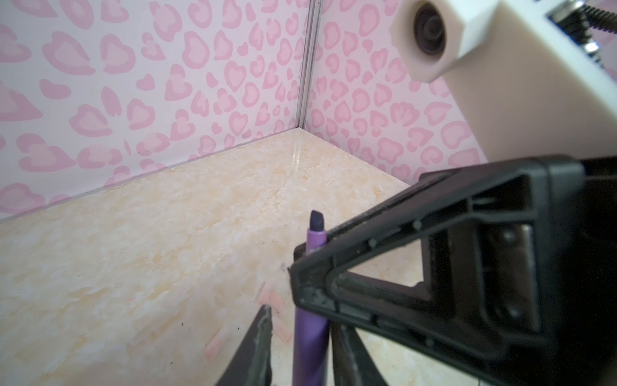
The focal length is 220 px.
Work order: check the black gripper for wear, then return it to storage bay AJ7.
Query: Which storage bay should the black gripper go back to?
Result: It should go back to storage bay AJ7.
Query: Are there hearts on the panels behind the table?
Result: Yes, pink hearts.
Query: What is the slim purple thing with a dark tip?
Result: A marker or pen.
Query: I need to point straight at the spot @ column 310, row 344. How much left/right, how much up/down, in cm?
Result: That's 0.5 cm right and 0.3 cm down.
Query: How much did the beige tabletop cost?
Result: I can't tell the tabletop's price from the photo.
